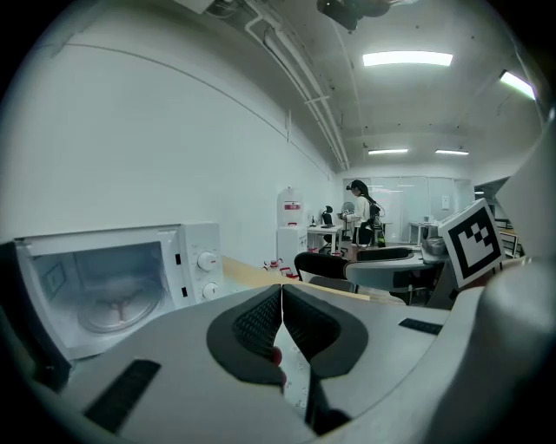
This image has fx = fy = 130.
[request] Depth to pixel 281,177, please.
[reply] 1.656 meters
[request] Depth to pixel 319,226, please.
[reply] 2.356 meters
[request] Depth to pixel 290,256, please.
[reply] 1.497 meters
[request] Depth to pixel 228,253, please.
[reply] 1.037 meters
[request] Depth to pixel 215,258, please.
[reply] 0.255 meters
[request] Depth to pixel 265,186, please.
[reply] 1.395 meters
